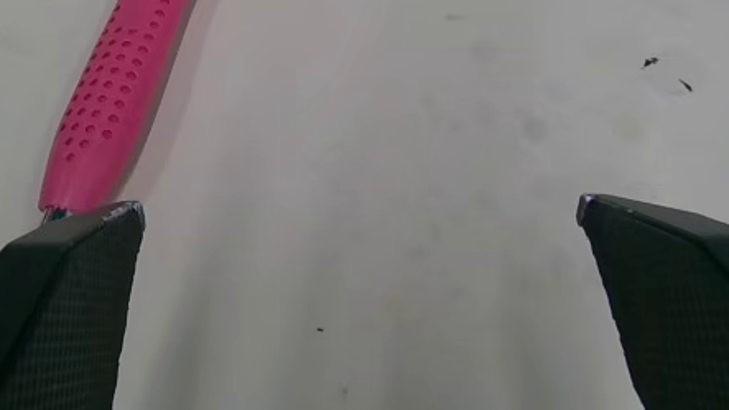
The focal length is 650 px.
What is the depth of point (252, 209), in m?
0.170
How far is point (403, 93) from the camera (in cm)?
18.4
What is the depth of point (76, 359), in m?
0.072
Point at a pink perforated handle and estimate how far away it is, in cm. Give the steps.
Location: (104, 124)
Opposite edges: (92, 54), (160, 83)
Size in the image = √((160 - 92)² + (83 - 54)²) = 74 px
True size ≈ 2.0 cm
Depth = focal length · true size / size in the image = 650 · 2.0 / 74 = 17.6 cm
